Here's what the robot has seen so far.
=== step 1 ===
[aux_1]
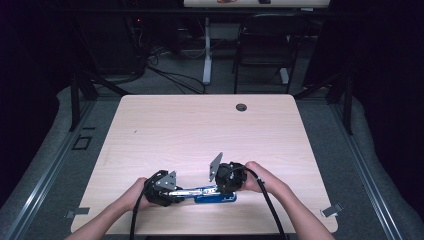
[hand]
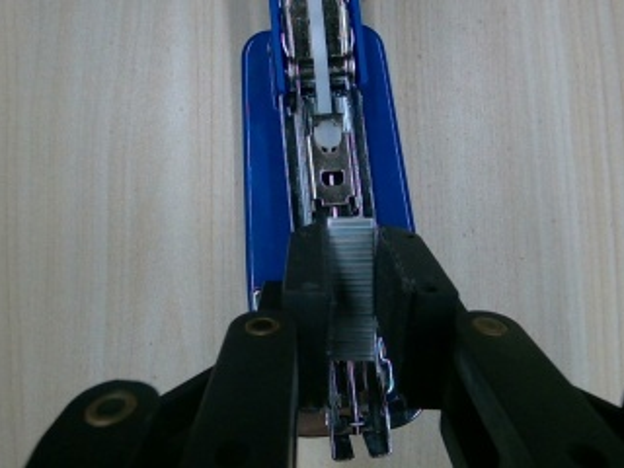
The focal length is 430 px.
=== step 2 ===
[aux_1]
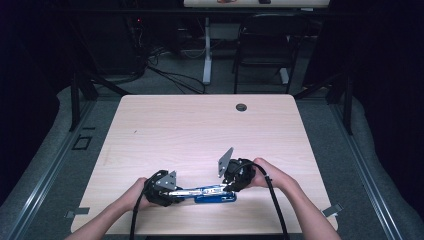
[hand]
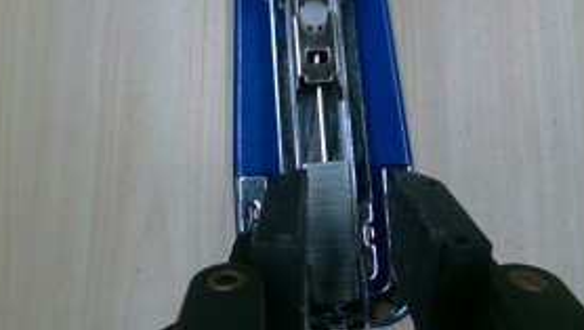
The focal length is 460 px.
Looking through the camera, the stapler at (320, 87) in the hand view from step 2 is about 132 mm away.
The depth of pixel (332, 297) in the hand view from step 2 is 106 mm.
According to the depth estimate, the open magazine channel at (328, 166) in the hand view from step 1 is 121 mm from the camera.
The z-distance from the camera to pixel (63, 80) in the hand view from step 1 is 149 mm.
